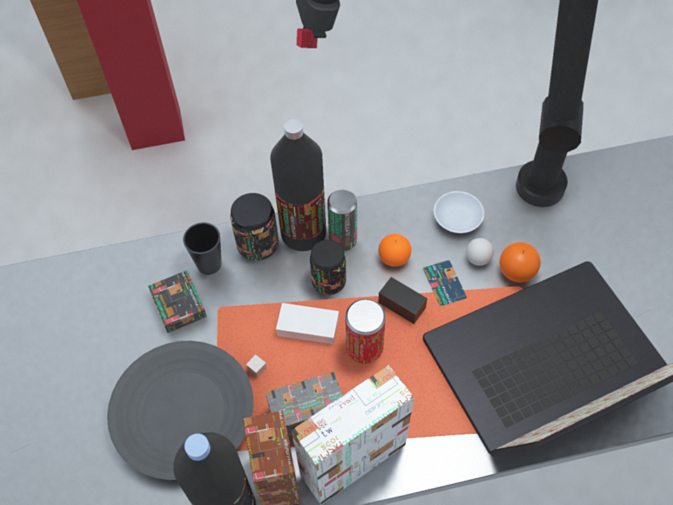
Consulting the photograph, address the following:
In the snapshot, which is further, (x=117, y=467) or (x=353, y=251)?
(x=353, y=251)

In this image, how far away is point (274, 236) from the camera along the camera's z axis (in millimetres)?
1505

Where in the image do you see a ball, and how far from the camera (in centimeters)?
(479,251), 148.6 centimeters

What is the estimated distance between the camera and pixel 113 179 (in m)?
2.712

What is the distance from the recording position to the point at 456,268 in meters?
1.523

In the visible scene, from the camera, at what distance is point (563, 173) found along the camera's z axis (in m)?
1.589

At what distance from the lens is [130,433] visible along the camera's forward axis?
1354 mm

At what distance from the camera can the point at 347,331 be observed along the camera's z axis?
1.355 m

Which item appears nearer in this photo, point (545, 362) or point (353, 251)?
point (545, 362)

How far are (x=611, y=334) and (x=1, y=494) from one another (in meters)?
1.056

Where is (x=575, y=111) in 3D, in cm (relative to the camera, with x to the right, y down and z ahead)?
(40.6, -24.0, 138.9)

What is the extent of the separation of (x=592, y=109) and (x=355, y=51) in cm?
86.4

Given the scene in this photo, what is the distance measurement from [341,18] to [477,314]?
1.923m

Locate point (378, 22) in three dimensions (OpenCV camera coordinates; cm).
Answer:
(15.7, -86.2, 307.2)

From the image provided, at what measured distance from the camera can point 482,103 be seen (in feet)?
9.368

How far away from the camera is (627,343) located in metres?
1.423

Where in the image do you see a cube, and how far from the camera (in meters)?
[305, 38], 1.389 meters

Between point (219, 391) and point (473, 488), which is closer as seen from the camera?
point (219, 391)

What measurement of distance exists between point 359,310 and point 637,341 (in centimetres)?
49.7
